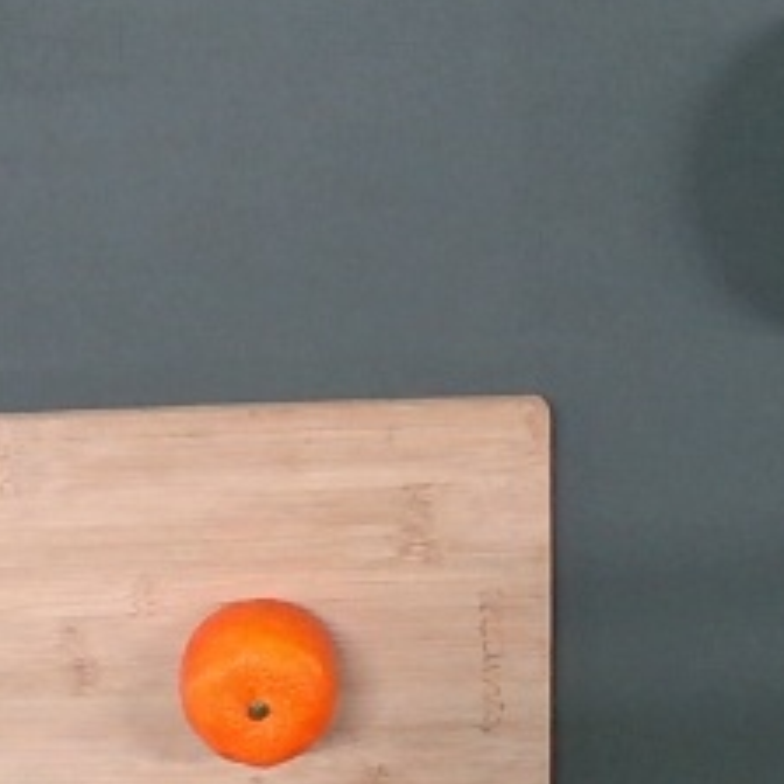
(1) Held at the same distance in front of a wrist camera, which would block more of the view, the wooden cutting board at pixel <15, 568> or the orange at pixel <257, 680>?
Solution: the wooden cutting board
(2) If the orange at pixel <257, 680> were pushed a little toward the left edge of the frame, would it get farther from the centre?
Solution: yes
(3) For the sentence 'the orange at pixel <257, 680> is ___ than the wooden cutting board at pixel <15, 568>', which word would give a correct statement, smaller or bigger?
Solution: smaller
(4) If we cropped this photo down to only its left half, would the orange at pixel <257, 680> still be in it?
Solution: yes
